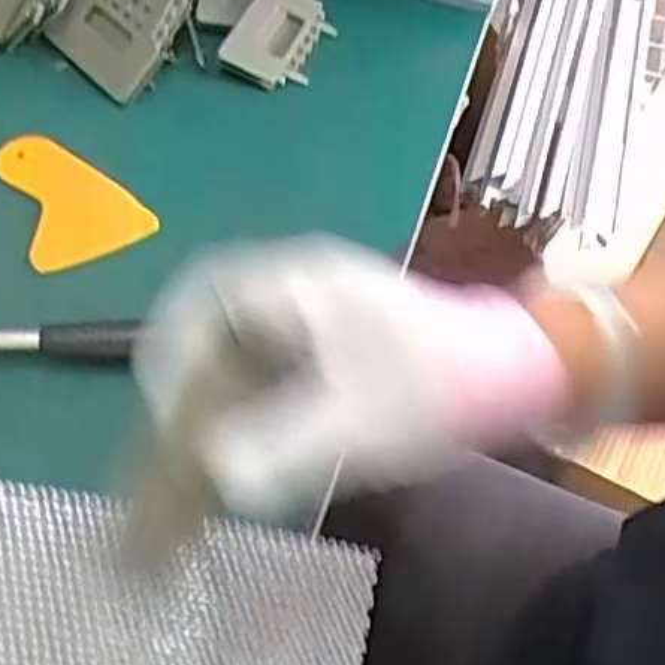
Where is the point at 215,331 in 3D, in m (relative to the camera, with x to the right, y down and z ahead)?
(-0.039, 0.000, 0.308)

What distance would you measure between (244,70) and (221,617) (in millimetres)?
342

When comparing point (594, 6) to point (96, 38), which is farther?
point (594, 6)

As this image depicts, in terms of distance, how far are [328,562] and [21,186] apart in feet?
0.94

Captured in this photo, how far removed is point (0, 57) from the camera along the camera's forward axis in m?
0.59

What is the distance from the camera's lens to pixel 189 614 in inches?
15.96

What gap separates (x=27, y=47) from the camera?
595mm

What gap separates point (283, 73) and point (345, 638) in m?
0.36

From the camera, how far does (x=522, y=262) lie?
3.894ft

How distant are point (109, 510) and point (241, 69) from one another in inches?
11.82

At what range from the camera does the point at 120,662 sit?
1.289 feet

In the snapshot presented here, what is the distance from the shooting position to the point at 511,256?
118.3 cm

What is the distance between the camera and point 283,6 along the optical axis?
24.04 inches

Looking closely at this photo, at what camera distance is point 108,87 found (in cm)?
57.7

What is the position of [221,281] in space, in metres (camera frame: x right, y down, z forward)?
(-0.038, -0.017, 0.318)

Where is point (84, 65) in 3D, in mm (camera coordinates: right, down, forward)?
(-155, -167, 587)

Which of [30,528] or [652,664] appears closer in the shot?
[652,664]

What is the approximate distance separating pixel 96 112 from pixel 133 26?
0.194 ft

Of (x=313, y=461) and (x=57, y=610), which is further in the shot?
(x=57, y=610)

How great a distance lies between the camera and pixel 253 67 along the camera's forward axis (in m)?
0.59

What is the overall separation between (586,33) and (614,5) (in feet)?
0.15

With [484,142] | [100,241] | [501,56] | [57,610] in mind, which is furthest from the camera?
[484,142]

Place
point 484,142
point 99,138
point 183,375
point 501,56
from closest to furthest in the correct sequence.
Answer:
point 183,375 < point 99,138 < point 501,56 < point 484,142
